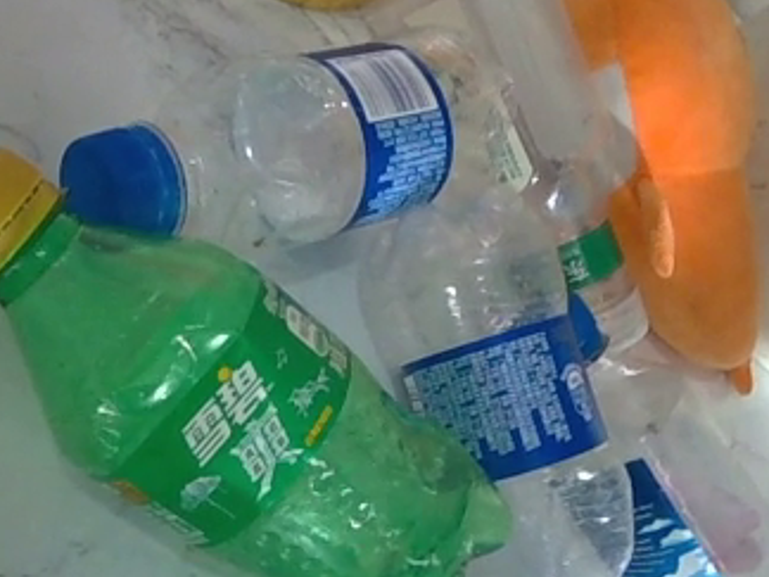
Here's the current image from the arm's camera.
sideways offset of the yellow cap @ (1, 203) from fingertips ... Left by 3 inches.
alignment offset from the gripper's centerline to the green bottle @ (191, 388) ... Left by 2 inches / down by 2 inches.
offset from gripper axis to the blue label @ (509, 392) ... Right by 1 inch / down by 4 inches.
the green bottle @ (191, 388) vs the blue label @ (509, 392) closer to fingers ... The green bottle.
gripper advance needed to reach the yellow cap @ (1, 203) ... 4 inches.
